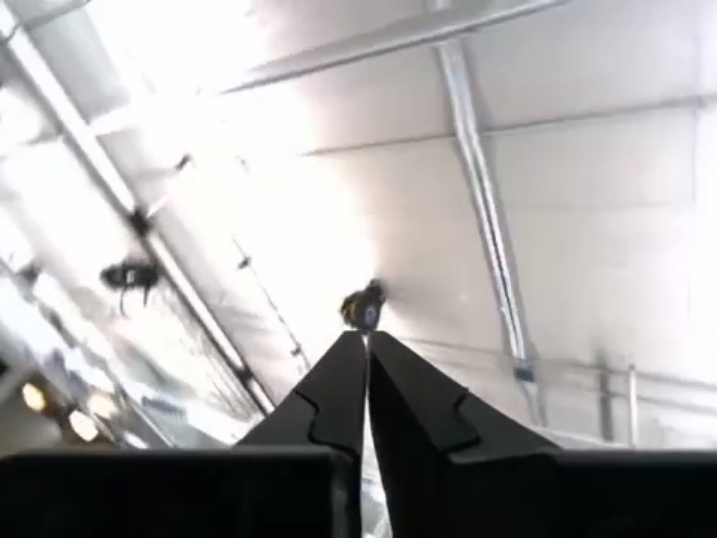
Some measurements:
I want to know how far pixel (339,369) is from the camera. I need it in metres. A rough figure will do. 0.08 m
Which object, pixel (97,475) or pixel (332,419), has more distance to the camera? pixel (332,419)
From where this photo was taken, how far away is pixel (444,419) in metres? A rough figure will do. 0.07 m
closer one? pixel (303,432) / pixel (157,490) pixel (157,490)
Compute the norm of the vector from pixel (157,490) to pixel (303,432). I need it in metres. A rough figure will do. 0.03 m
